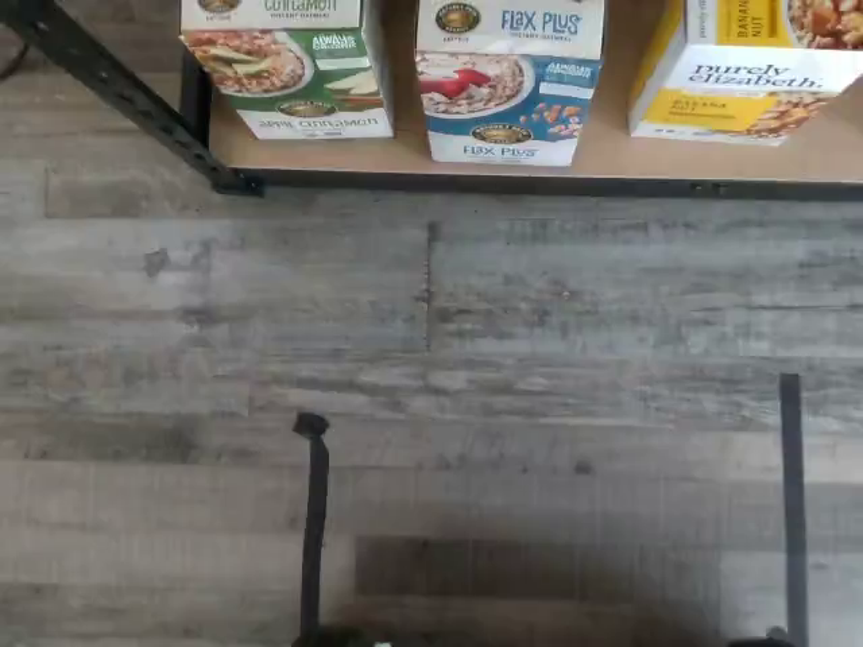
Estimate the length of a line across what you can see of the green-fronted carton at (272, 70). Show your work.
Physical span ~ 13.6 cm
Opposite edges: (205, 70), (386, 70)
Apparent span = 386 - 205 = 181 px
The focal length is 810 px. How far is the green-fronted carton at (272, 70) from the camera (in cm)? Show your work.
Depth = focal length * physical span / apparent span = 810 * 13.6 / 181 = 60.9 cm
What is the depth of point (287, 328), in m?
0.820
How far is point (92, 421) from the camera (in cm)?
82.8
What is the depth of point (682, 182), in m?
0.746
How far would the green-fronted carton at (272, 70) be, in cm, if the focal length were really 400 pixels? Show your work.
Depth = focal length * physical span / apparent span = 400 * 13.6 / 181 = 30.1 cm
